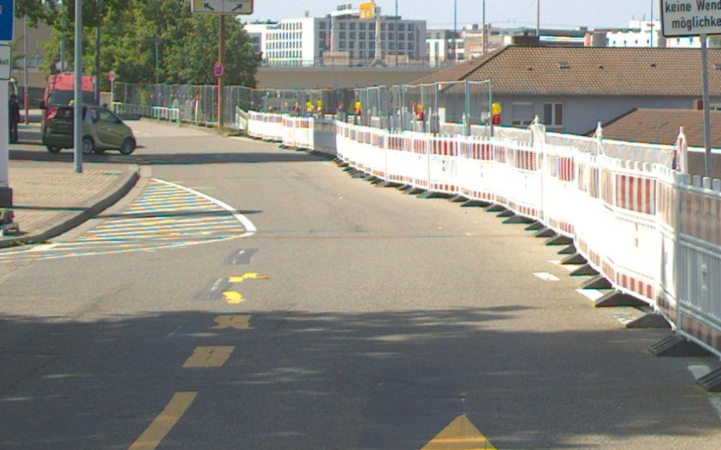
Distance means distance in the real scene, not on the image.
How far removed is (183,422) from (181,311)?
7564mm

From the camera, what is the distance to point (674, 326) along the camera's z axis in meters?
19.8

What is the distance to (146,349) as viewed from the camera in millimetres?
19022

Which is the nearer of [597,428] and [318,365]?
[597,428]

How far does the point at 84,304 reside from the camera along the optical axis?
2353 centimetres

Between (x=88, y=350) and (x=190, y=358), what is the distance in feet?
3.61

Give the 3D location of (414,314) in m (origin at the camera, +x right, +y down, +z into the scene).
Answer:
(0.40, 0.66, 21.73)

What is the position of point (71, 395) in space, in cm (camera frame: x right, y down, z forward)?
(-159, 93, 1620)

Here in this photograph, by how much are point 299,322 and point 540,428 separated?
7066 mm

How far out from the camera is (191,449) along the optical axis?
13621 millimetres

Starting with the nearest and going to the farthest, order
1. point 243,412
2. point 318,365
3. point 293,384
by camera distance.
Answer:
point 243,412 < point 293,384 < point 318,365

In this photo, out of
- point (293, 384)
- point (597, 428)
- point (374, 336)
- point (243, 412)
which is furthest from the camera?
point (374, 336)

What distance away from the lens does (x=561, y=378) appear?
16651 mm

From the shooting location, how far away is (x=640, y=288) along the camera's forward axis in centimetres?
2165

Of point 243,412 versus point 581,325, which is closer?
point 243,412

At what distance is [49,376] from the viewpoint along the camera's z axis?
689 inches

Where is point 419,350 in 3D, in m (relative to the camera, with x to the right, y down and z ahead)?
(0.37, 0.79, 18.55)

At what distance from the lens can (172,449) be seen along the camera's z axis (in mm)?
13619

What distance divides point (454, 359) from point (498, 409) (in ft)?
9.63

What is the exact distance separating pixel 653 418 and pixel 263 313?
25.6 ft

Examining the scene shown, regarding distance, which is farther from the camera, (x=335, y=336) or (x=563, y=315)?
(x=563, y=315)

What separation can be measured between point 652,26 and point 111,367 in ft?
17.5

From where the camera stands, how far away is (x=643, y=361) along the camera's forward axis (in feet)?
57.4
